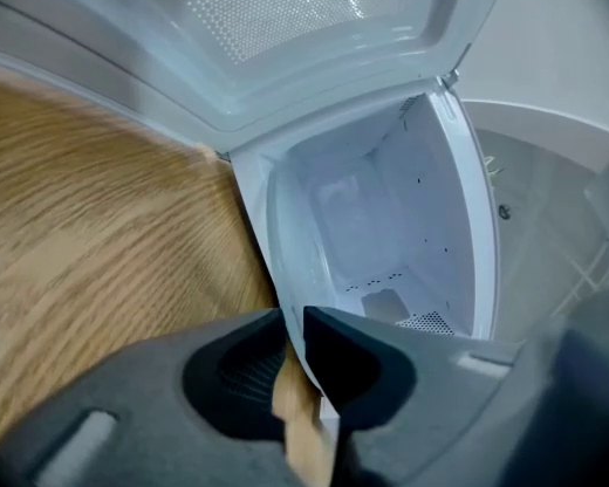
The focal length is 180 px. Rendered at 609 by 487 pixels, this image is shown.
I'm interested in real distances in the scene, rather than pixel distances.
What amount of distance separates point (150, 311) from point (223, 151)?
13.8cm

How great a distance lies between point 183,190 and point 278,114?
0.10 meters

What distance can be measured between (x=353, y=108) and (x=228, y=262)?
17.6cm

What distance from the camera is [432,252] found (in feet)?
0.86

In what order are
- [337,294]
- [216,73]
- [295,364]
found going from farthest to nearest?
[337,294] → [295,364] → [216,73]

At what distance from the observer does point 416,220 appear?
28.9cm

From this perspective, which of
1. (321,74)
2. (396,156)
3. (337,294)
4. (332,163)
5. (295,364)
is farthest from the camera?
(337,294)

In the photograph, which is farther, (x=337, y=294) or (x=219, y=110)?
(x=337, y=294)

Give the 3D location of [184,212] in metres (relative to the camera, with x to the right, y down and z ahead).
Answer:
(-0.086, -0.021, 0.110)

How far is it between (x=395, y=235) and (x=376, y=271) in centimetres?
9.6

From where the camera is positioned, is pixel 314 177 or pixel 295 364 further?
pixel 314 177

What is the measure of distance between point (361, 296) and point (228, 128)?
1.191 feet

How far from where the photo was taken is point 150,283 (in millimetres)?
75

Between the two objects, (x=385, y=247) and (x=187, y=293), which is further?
(x=385, y=247)

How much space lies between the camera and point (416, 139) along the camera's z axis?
0.560ft

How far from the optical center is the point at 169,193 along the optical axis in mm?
99

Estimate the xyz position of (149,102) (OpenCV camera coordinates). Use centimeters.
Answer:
(-8.7, -7.7, 5.9)

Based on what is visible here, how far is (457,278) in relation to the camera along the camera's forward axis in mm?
194

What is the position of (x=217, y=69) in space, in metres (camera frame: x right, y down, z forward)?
(-0.049, -0.098, 0.065)

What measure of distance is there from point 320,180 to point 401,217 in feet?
0.65

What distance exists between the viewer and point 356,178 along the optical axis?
1.240 ft

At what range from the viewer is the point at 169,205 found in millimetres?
98

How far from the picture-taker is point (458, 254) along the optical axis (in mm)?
178
